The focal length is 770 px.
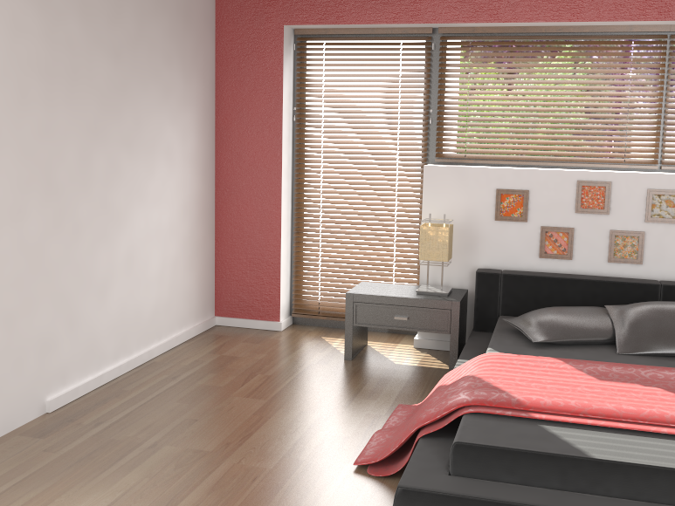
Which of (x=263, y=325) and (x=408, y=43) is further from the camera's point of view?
(x=263, y=325)

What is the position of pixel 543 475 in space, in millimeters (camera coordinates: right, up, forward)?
(711, -769, 2669)

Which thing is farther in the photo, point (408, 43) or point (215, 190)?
point (215, 190)

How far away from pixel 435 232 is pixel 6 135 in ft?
7.98

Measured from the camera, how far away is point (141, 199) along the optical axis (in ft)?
14.9

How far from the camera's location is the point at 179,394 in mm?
4117

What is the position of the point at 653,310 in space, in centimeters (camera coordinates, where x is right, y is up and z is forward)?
(165, -30, 401)

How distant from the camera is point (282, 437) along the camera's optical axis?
3.56 m

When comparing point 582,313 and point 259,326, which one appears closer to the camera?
point 582,313

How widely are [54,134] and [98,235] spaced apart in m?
0.63

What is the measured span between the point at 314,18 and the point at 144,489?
329 centimetres

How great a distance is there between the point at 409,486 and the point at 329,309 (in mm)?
2930

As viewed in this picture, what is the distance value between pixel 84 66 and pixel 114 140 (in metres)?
0.45

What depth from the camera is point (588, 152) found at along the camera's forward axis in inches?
196

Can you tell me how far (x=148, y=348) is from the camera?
186 inches

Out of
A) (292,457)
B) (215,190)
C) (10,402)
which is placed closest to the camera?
(292,457)

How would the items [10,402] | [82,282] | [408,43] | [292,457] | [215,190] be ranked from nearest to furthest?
[292,457] < [10,402] < [82,282] < [408,43] < [215,190]

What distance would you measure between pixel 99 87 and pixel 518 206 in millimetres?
2550

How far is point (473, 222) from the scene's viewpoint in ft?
16.1

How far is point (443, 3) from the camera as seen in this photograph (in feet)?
16.0

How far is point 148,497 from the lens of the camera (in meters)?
2.96

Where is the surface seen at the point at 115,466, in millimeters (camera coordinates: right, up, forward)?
(-913, -879, 3233)

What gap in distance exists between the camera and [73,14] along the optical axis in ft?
12.5
